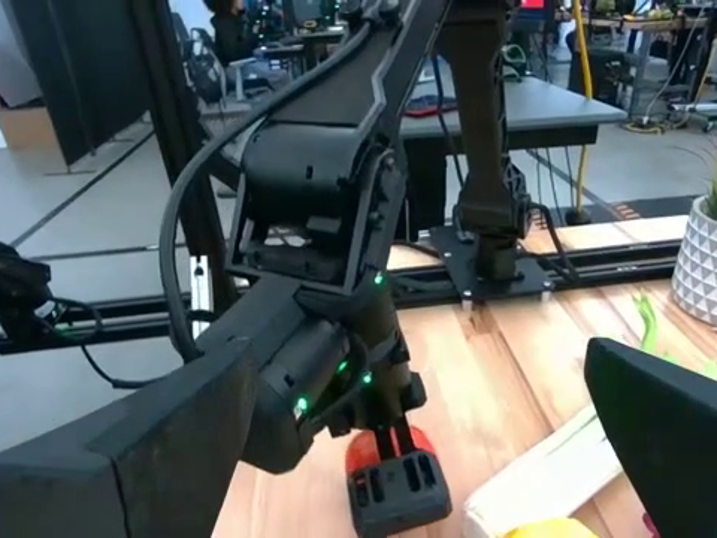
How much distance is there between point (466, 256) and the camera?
68.6 centimetres

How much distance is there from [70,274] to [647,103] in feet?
15.41

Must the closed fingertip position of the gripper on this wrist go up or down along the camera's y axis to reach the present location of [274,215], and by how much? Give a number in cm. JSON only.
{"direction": "up", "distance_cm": 4.5}

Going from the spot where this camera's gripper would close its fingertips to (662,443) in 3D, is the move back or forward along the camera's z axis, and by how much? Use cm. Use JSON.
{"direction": "back", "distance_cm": 2.8}

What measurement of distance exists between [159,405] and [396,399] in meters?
0.24

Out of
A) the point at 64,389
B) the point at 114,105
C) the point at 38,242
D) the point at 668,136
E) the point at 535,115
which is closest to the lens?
the point at 535,115

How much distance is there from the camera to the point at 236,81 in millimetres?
4297

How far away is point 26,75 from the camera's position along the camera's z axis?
4155 mm

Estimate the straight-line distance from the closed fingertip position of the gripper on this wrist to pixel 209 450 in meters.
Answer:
0.05

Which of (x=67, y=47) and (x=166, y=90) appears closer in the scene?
(x=166, y=90)

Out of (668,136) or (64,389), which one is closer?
(64,389)

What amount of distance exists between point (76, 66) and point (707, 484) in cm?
532.5

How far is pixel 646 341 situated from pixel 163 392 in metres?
0.53

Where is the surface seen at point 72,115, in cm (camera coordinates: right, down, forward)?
(-245.4, -131.8, 428.2)

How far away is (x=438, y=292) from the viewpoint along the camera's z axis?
2.067ft

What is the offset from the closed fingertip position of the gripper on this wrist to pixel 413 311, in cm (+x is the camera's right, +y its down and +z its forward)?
(5.5, 3.6, 51.6)

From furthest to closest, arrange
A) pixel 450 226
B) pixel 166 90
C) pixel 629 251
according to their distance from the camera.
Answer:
1. pixel 450 226
2. pixel 629 251
3. pixel 166 90

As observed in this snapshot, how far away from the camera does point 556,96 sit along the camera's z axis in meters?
1.03

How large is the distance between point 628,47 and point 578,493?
5277mm

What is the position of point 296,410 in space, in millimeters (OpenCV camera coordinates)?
(-25, 58, 200)

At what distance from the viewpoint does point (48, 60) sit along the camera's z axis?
157.97 inches

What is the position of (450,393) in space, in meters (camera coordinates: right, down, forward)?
(0.096, 0.129, 0.495)

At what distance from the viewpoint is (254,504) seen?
1.326 ft

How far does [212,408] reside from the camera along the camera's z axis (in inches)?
3.30

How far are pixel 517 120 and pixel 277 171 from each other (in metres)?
0.78

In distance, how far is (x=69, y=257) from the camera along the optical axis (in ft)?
8.97

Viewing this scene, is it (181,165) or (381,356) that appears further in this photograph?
(181,165)
